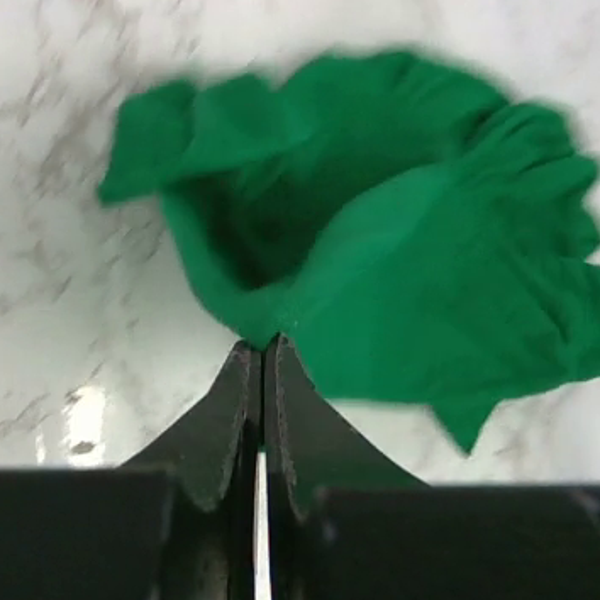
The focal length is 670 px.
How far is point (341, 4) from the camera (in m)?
0.437
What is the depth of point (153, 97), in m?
0.341
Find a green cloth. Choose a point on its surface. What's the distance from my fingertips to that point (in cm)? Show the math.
Where the fingertips would meet: pixel (262, 355), depth ≈ 14.9 cm
Green cloth: pixel (424, 268), depth ≈ 40.0 cm
Forward = object depth - fingertip depth = 40.0 - 14.9 = 25.1 cm
Right of the fingertips ≈ 9.5 cm
Down from the fingertips ≈ -2.1 cm
Straight-line distance = sqrt(forward^2 + right^2 + down^2) = sqrt(25.1^2 + 9.5^2 + (-2.1)^2) = 26.9 cm
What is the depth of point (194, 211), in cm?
32.4
